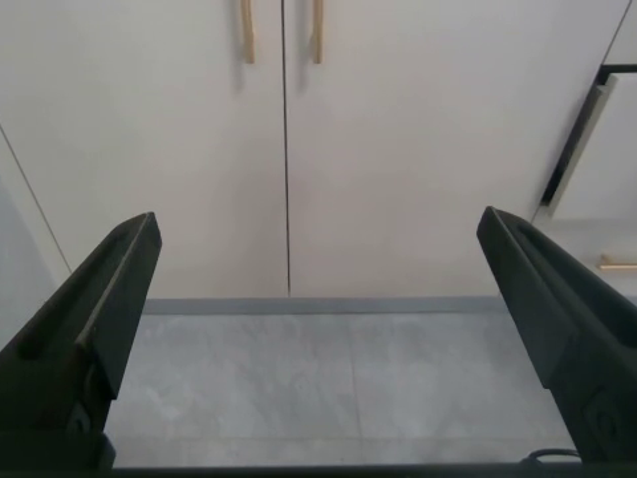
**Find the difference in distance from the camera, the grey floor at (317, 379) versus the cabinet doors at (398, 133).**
approx. 24.3 cm

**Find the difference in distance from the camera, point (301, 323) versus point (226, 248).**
approx. 19.9 cm

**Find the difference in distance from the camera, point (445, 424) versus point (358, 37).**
approx. 28.1 cm

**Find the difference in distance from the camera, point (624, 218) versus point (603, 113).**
approx. 13.9 cm

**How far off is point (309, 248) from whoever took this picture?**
approx. 77.2 cm

